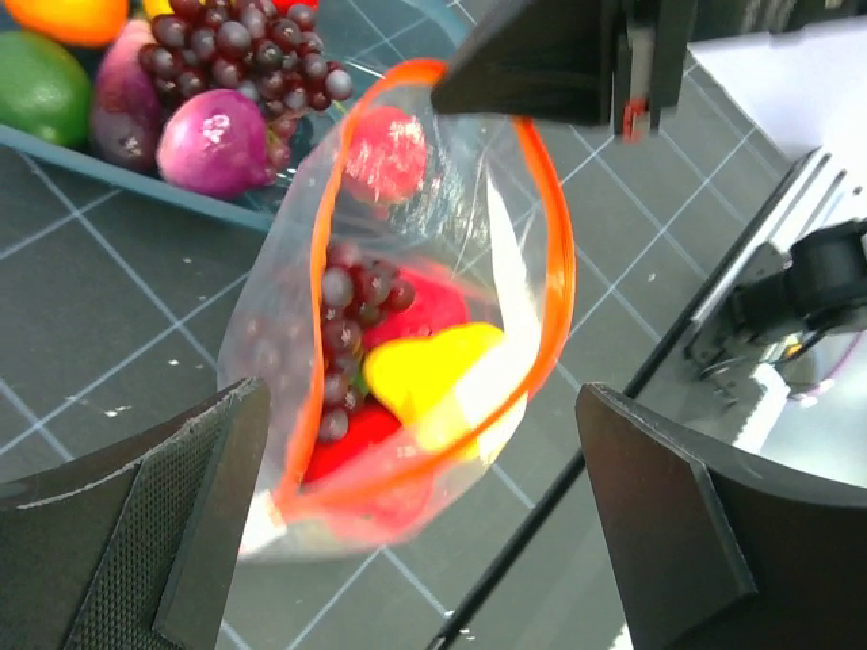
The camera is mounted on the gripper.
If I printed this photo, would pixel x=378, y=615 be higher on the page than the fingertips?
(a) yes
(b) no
b
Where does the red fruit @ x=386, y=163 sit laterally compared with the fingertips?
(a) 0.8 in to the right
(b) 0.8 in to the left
b
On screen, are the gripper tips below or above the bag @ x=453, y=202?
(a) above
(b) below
b
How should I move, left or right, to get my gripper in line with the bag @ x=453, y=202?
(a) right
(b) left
a
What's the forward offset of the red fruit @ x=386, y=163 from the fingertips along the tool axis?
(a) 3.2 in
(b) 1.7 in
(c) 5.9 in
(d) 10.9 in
c
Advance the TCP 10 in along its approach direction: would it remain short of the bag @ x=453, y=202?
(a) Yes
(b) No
b
